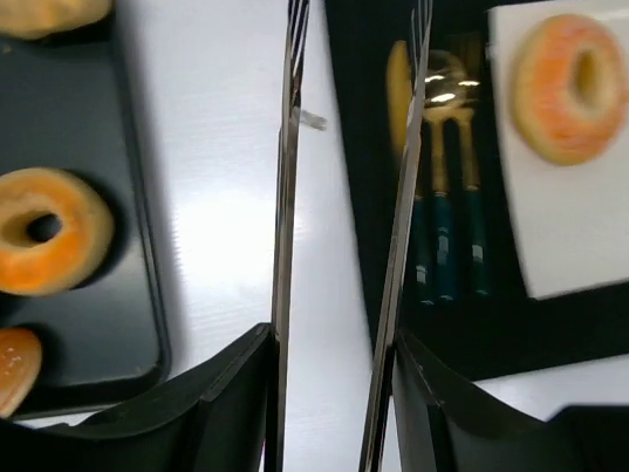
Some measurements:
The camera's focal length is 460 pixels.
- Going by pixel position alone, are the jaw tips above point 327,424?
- Yes.
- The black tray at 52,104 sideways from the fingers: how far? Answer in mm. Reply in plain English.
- Centering the tool tip on the black tray at 52,104 calls for a sideways translation of 208mm left.
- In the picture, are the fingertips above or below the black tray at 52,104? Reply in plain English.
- In the picture, the fingertips are below the black tray at 52,104.
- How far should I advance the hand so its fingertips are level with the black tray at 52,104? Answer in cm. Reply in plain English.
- Depth-wise, along the approach, the black tray at 52,104 lies in front of the fingers by 22.2cm.
